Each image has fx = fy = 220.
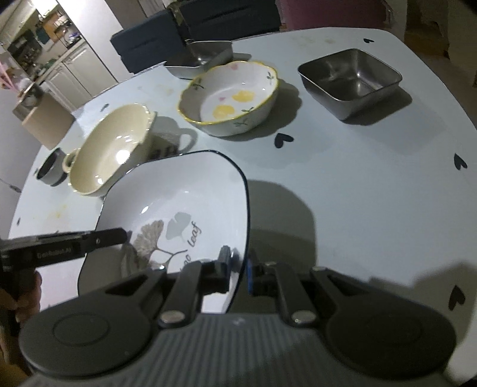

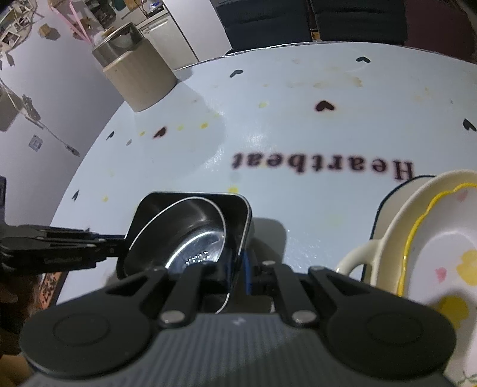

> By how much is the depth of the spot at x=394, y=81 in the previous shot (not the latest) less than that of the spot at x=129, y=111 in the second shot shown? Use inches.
11.4 inches
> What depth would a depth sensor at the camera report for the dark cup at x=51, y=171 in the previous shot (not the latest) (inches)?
14.3 inches
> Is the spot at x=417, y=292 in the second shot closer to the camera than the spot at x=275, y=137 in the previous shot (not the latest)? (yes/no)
yes
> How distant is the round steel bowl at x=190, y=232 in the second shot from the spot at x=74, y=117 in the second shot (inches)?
37.7 inches
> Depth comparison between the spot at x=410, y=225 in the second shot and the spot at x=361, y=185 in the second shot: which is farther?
the spot at x=361, y=185 in the second shot
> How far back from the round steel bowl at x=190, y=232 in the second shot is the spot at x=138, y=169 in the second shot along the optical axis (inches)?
6.0 inches
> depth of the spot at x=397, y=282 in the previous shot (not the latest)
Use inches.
6.5 inches
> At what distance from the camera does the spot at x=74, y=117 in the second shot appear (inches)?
28.7 inches
